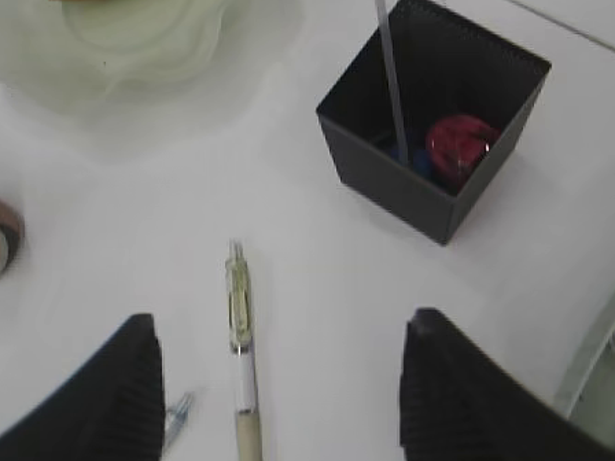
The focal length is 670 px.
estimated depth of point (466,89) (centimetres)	34
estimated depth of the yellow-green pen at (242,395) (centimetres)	37
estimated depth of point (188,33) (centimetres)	43
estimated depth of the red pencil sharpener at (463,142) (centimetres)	37
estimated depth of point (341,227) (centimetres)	39
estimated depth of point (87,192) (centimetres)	42
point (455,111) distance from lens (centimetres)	37
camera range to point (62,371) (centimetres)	39
